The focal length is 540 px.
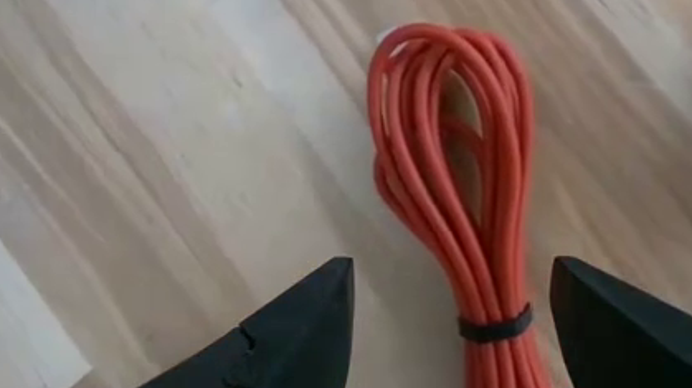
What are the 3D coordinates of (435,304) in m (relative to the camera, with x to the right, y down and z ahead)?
(0.023, 0.028, 0.133)

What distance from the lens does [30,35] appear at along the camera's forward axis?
159mm

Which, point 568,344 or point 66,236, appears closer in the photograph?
point 568,344

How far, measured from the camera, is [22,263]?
0.162 m

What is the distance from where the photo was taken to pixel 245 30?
0.144 m

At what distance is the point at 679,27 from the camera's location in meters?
0.117

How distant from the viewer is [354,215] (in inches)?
5.42

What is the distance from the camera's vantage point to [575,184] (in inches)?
4.87

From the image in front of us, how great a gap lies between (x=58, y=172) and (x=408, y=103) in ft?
0.338

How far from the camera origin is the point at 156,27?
0.150 m

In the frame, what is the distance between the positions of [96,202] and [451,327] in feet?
0.334

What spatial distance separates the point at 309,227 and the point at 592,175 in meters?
0.072

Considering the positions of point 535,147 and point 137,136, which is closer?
point 535,147

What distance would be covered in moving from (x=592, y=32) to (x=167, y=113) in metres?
0.111

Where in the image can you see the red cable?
(453, 218)

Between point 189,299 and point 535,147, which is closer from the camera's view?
point 535,147

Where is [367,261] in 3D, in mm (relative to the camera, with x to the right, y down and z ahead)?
(6, 17, 137)

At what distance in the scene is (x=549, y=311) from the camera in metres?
0.126
